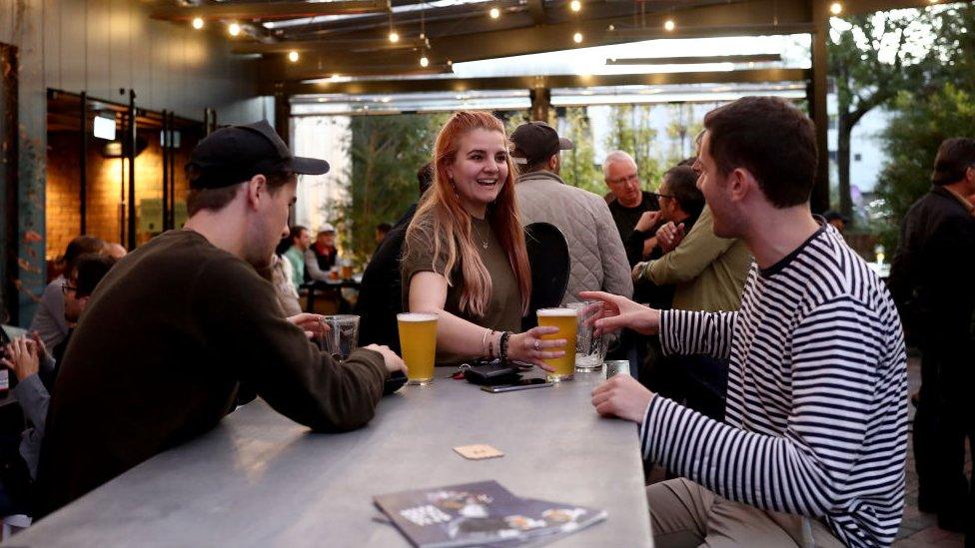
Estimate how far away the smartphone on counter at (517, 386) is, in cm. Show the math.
Endpoints: (482, 390), (551, 381)
Real size ~ 16.0 cm
Size in the image = sqrt((551 - 482)**2 + (390 - 381)**2) = 70 px
Focal length ~ 1000 px
Depth = focal length * real size / size in the image = 1000 * 16.0 / 70 = 228.6 cm
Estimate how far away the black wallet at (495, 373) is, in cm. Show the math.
Endpoints: (463, 377), (521, 370)
Real size ~ 13.7 cm
Size in the image = sqrt((521 - 463)**2 + (377 - 370)**2) = 58 px
Depth = focal length * real size / size in the image = 1000 * 13.7 / 58 = 236.2 cm
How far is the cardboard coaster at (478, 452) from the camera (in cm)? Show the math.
Endpoints: (456, 453), (500, 450)
Real size ~ 7.3 cm
Size in the image = sqrt((500 - 456)**2 + (453 - 450)**2) = 44 px
Depth = focal length * real size / size in the image = 1000 * 7.3 / 44 = 165.9 cm
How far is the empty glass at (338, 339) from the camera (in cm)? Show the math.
Endpoints: (340, 314), (340, 359)
Real size ~ 10.1 cm
Size in the image = 359 - 314 = 45 px
Depth = focal length * real size / size in the image = 1000 * 10.1 / 45 = 224.4 cm
